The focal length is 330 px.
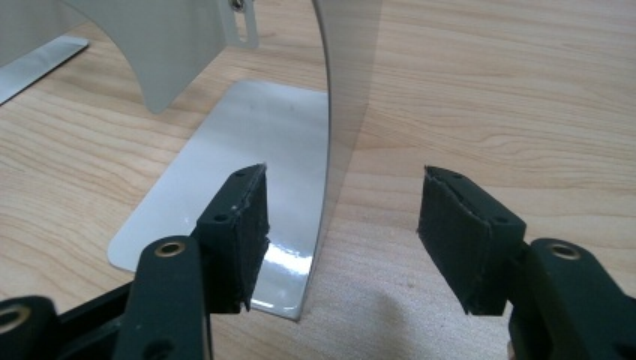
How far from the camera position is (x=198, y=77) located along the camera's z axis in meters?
0.22

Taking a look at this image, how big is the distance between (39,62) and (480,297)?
12.03 inches

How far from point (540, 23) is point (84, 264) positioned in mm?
363

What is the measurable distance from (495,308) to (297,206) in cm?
9.1

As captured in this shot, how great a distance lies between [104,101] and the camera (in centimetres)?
20.2

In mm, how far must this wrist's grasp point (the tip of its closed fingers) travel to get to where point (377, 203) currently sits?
43

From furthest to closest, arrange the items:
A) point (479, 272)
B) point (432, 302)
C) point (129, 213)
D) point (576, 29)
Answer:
point (576, 29) → point (129, 213) → point (432, 302) → point (479, 272)

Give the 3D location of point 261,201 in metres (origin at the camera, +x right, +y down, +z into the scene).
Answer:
(-0.016, 0.006, 0.093)

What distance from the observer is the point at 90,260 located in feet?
0.43

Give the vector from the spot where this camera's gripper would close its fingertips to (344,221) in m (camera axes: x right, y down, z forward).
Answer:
(0.003, 0.012, 0.032)

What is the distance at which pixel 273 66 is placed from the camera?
0.23 metres

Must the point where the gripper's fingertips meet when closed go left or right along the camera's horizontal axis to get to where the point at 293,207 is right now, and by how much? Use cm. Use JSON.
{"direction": "left", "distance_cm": 2.0}

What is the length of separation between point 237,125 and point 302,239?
0.276ft

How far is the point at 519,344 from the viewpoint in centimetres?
6.3

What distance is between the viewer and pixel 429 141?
0.584 ft

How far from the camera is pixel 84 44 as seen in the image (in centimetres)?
24.8

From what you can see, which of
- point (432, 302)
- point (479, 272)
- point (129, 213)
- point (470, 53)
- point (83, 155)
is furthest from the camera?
point (470, 53)

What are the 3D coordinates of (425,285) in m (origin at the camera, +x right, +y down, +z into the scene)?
(0.041, 0.041, 0.125)

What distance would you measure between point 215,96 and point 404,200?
13.2cm

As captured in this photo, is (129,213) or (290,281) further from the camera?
(129,213)

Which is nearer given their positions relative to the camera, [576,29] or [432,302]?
[432,302]

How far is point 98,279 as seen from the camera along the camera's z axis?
0.13 meters

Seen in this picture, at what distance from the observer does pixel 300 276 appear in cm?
12.7

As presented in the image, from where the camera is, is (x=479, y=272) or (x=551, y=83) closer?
(x=479, y=272)

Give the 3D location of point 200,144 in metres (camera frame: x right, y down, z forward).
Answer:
(-0.063, -0.019, 0.176)

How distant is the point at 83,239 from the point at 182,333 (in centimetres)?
12.2

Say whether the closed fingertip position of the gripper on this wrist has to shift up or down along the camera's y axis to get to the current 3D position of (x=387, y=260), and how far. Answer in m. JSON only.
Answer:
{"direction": "down", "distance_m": 0.026}
